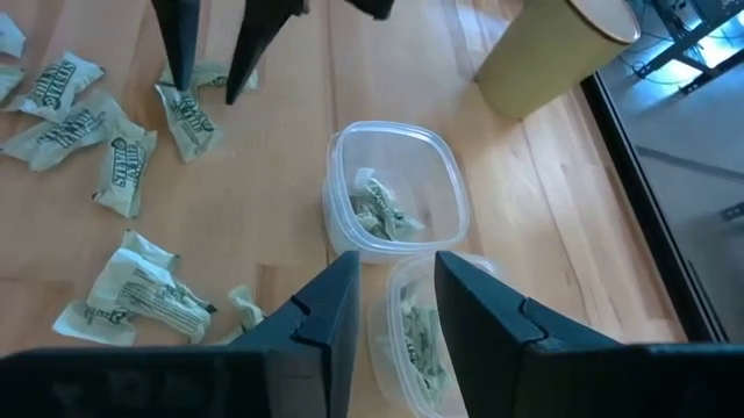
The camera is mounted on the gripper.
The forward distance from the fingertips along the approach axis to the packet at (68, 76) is 0.134 metres.
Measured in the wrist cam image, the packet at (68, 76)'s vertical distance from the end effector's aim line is 0.050 metres up.
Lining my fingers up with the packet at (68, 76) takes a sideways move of 0.185 metres left.
